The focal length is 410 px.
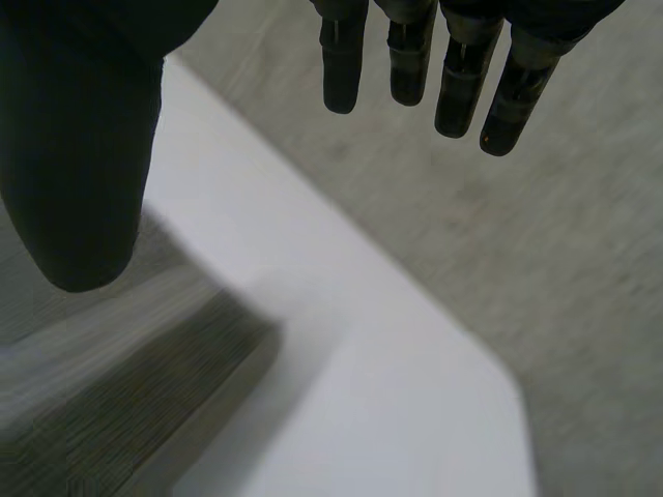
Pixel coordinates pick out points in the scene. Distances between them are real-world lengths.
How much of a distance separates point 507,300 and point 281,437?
417 mm

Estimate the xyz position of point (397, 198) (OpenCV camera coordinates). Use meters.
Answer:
(0.104, -0.070, 0.614)

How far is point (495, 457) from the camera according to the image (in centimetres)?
44.2

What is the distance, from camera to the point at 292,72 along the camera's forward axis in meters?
0.619

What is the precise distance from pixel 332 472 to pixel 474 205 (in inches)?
16.05

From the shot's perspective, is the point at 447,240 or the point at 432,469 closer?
the point at 432,469

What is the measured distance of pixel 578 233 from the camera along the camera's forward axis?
1.774 ft

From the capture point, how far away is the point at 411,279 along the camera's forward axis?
632 mm

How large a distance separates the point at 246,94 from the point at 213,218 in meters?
0.297

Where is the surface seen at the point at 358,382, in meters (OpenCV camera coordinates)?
(0.031, 0.137, 0.405)

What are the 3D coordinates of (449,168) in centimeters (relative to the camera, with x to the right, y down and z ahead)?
(17.2, -10.9, 57.8)

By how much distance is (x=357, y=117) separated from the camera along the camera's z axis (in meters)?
0.603

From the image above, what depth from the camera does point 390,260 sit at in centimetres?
63.2

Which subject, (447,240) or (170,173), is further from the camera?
(447,240)

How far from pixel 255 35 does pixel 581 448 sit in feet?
2.639

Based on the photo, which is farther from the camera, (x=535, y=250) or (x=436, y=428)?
(x=535, y=250)

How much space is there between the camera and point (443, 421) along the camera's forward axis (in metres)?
0.434

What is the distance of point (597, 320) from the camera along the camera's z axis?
0.560 meters

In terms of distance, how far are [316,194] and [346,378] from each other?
1.056 ft

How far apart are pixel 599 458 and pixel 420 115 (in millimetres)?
576

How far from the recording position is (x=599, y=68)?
0.487 m
